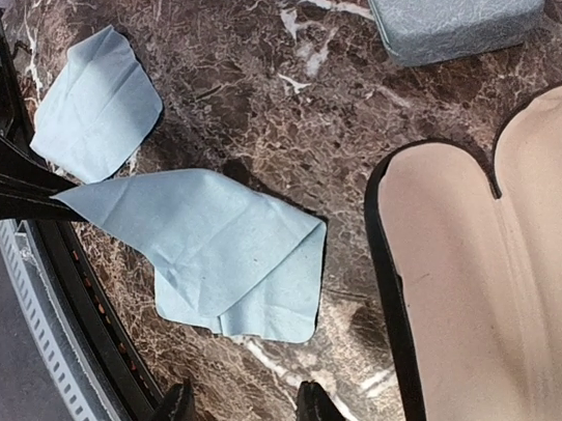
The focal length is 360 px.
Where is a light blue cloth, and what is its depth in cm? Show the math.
Position in the image: (234, 254)
Edges: (78, 214), (320, 282)
Apparent span = sqrt((320 - 78)**2 + (282 - 214)**2) = 251 px
Actual span ~ 10.6 cm
Distance from the camera = focal length * actual span / apparent span = 360 * 10.6 / 251 = 15.2 cm
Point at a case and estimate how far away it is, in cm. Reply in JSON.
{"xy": [478, 248], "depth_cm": 11.1}
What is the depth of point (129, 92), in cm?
21.8
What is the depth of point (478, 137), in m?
0.119
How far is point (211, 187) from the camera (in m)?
0.162
